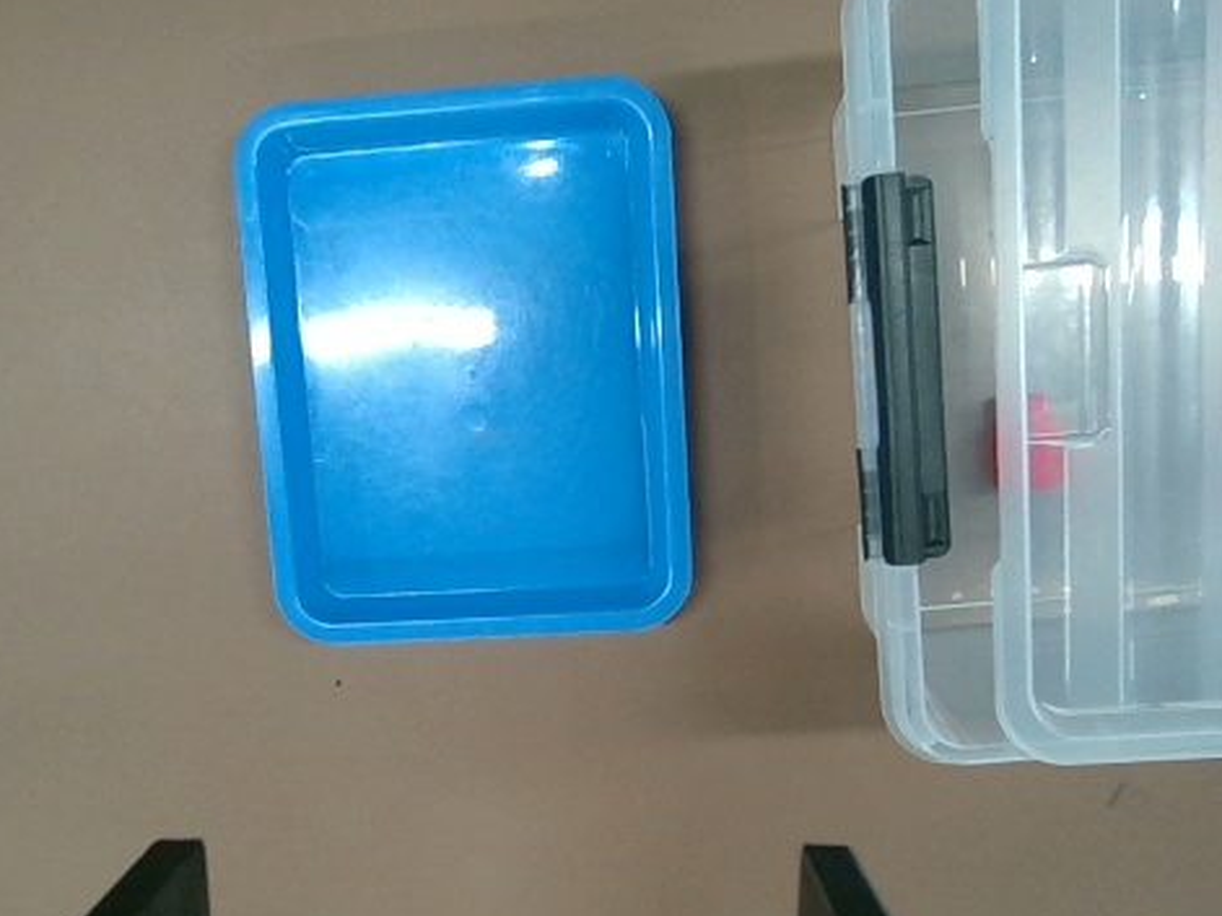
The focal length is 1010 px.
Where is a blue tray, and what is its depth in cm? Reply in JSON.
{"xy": [463, 253], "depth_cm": 63.4}
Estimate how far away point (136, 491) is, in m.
0.665
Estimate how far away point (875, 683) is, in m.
0.657
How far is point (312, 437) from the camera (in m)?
0.654
